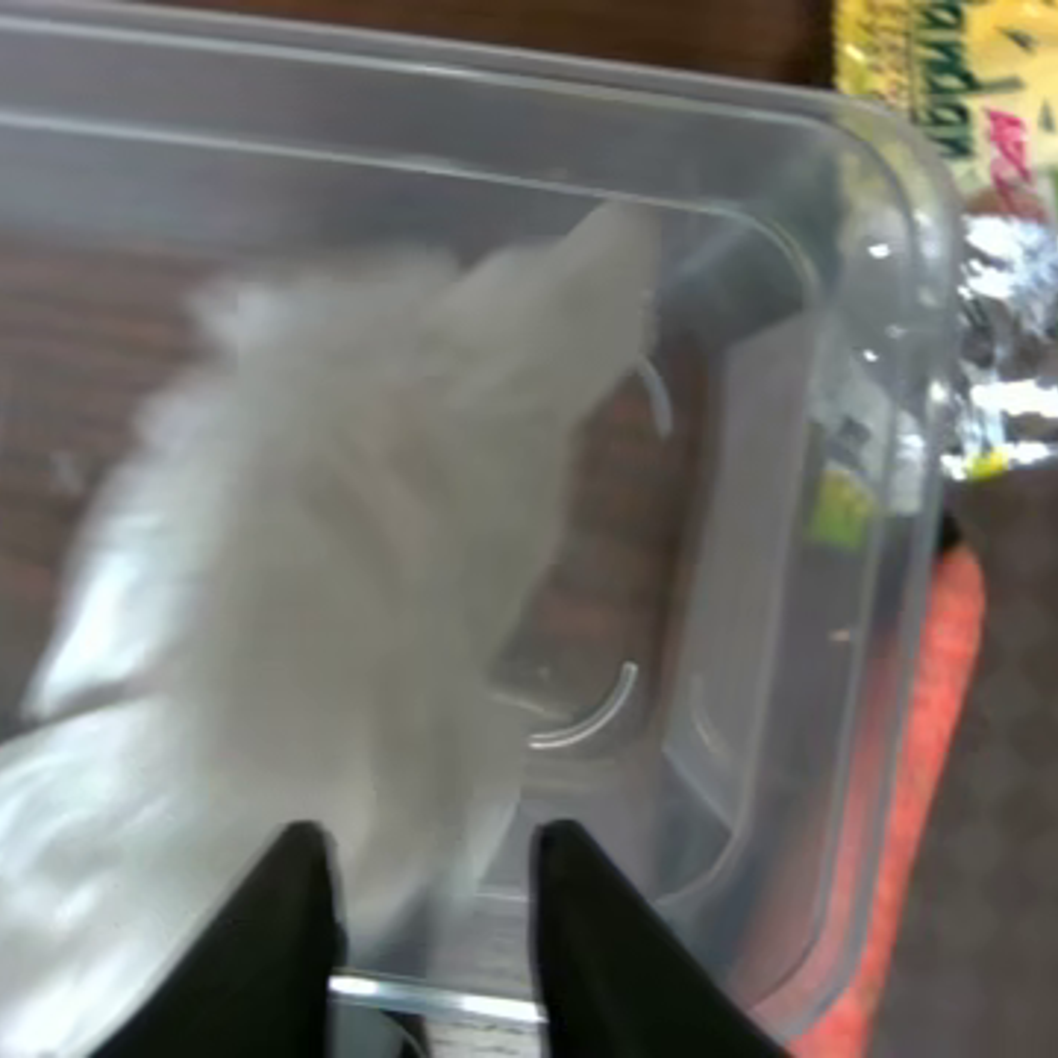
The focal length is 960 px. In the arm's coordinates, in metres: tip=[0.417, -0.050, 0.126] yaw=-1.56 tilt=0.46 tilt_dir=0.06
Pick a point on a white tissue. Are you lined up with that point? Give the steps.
White tissue: pixel (324, 527)
Where the gripper would land: (441, 683)
Offset right in the picture ~ -0.027 m
Offset up in the picture ~ 0.034 m
Picture right, in the arm's axes = (cos(yaw), sin(yaw)) = (cos(-1.56), sin(-1.56)) = (0.011, -1.000)
Picture up, in the arm's axes = (-sin(yaw), cos(yaw)) = (1.000, 0.011)
Move = offset right * picture right + offset up * picture up = -0.027 * (0.011, -1.000) + 0.034 * (1.000, 0.011) = (0.034, 0.027) m
New position = tip + move = (0.417, -0.050) + (0.034, 0.027) = (0.451, -0.023) m
Length of the move = sqrt(0.034**2 + 0.027**2) = 0.043 m
Lined up (within 0.02 m)? 0.043 >= 0.02, so no
